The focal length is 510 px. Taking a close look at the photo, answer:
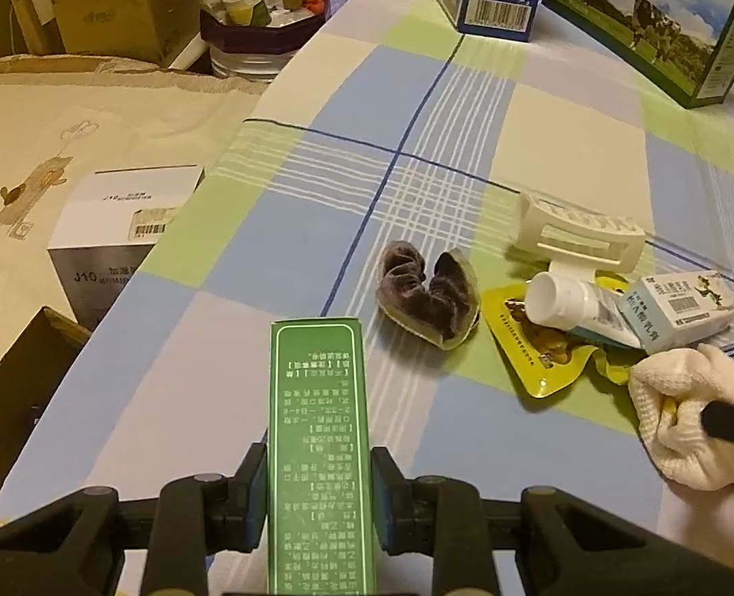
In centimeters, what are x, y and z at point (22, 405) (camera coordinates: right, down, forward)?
(-34.0, 10.3, 41.2)

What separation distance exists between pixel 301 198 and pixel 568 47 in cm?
44.5

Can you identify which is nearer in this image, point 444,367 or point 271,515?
point 271,515

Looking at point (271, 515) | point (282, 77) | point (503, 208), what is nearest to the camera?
point (271, 515)

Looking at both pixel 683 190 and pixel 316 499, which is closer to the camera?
pixel 316 499

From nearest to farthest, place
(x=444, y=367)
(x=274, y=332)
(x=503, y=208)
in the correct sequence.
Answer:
(x=274, y=332) → (x=444, y=367) → (x=503, y=208)

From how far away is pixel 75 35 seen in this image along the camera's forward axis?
0.93m

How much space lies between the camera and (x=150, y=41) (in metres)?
0.95

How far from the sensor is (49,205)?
0.70 m

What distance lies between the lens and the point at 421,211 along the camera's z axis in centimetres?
35.0

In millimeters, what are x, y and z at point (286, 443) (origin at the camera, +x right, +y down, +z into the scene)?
(-23, 42, 142)

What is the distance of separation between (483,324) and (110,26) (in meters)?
1.08

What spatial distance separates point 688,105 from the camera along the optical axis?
509mm

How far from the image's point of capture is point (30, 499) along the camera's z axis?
20.1cm

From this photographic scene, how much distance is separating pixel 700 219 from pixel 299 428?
0.42m

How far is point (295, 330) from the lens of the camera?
0.16m

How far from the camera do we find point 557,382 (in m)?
0.26

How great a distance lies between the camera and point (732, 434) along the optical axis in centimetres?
19.9

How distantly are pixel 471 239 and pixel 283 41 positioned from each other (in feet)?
2.88

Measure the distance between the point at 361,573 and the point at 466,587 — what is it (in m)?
0.07

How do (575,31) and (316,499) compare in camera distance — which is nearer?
(316,499)

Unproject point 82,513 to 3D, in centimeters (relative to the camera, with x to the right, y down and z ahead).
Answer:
(-5.2, 3.9, 7.7)

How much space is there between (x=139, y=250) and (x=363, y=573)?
362 millimetres
